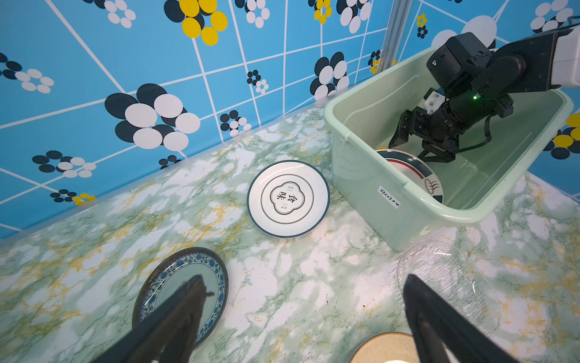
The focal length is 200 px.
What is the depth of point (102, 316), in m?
0.341
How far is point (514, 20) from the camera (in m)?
0.443
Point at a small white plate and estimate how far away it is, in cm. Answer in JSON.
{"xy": [288, 194], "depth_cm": 46.2}
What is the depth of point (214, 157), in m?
0.535
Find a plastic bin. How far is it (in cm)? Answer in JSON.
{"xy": [363, 112], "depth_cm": 40.7}
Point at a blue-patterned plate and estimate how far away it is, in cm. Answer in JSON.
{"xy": [194, 261], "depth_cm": 38.1}
